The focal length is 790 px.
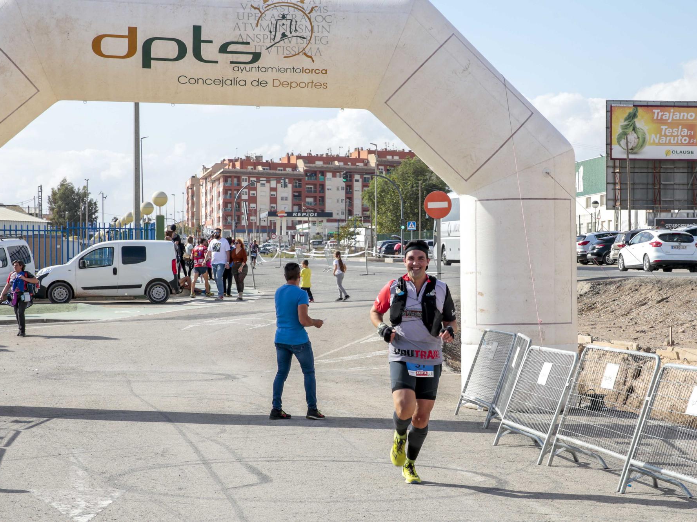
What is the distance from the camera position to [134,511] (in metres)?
5.16

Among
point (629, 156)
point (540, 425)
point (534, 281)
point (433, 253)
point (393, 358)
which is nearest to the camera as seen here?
point (393, 358)

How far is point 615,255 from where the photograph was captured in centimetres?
3609

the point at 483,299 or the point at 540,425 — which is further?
the point at 483,299

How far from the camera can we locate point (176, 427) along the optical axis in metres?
7.79

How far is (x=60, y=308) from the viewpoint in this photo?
66.9 feet

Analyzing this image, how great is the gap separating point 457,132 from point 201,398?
171 inches

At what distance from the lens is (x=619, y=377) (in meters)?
6.64

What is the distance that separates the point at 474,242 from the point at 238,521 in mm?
5081

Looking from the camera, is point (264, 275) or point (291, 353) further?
point (264, 275)

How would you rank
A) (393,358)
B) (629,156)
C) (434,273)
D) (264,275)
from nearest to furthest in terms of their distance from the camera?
1. (393,358)
2. (434,273)
3. (264,275)
4. (629,156)

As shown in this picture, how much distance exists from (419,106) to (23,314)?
10.1 m

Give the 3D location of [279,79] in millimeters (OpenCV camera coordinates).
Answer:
(-758, -1983, 8628)

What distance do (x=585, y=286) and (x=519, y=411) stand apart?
15972 mm

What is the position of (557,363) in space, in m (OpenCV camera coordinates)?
(1.94, 0.95, 7.31)

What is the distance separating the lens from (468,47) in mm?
8675

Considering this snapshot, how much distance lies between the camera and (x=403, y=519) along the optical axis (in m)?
5.08

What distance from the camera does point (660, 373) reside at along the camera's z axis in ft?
19.5

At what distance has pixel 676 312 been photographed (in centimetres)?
1902

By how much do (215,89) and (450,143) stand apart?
8.75ft

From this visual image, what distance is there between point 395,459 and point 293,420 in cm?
231

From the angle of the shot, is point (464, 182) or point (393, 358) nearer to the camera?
point (393, 358)

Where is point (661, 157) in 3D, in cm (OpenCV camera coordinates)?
(2448, -810, 6167)
